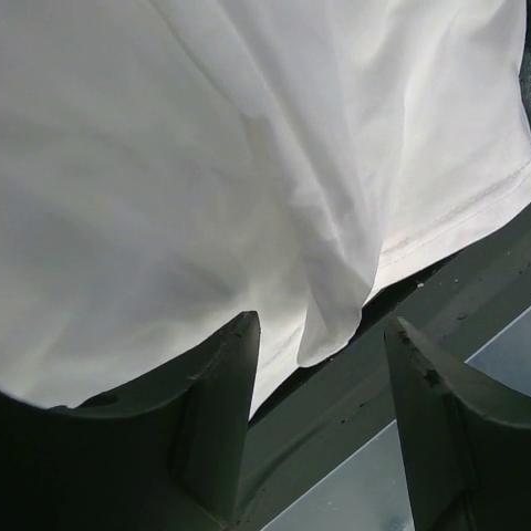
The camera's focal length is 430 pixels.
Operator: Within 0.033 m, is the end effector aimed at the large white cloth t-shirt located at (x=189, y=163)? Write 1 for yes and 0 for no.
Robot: 0
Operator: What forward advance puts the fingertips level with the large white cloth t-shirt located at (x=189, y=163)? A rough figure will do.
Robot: About 2 cm.
